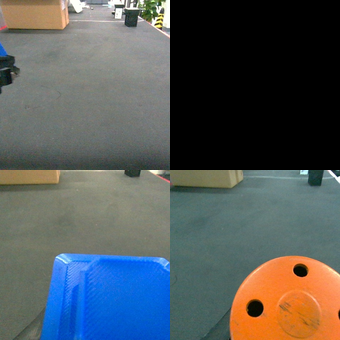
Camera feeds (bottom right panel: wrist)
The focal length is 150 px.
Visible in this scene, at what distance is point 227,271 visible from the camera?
0.400 metres

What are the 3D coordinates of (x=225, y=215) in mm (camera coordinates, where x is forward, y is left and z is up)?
(688, 137, 181)

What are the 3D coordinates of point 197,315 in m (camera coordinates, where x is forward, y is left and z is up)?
(0.307, 0.119, -0.127)

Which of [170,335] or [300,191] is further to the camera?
[300,191]

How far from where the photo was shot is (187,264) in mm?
435

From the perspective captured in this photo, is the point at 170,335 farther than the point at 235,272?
No

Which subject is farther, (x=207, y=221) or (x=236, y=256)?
(x=207, y=221)

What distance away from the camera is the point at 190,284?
37.4cm

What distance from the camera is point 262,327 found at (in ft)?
0.212

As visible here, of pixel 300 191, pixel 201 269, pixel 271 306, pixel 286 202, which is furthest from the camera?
pixel 300 191

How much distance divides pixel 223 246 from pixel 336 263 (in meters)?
0.355

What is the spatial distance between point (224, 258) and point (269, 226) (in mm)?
247

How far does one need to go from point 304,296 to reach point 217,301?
29.4 cm

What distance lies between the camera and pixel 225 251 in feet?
1.545

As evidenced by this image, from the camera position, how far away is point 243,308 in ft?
0.232

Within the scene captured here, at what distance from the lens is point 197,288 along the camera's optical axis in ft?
1.186

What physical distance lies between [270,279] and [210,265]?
0.373 metres

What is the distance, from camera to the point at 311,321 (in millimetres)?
63

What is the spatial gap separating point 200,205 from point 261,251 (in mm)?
537

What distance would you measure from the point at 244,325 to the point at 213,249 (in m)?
0.444

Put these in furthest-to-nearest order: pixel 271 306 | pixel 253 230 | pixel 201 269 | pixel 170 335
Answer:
1. pixel 253 230
2. pixel 201 269
3. pixel 170 335
4. pixel 271 306

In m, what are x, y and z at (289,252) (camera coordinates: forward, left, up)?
(0.449, -0.108, 0.007)

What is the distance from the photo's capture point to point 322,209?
70.1 cm
